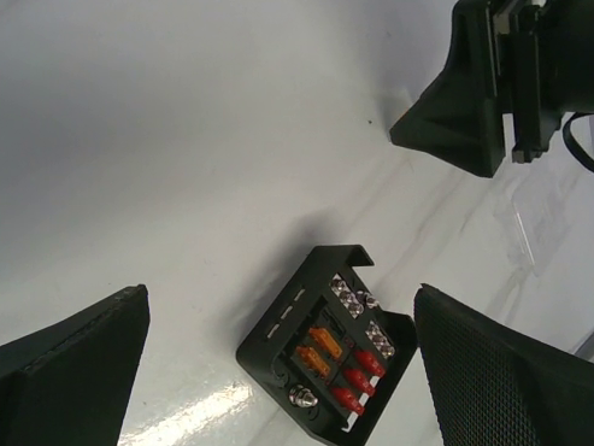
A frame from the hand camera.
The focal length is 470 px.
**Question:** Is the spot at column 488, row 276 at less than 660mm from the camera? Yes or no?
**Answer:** yes

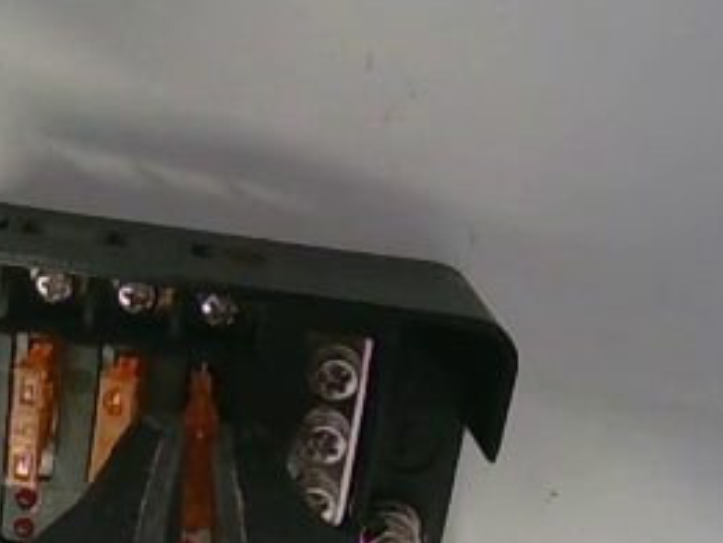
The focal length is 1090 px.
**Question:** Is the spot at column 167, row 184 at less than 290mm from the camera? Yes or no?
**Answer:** yes

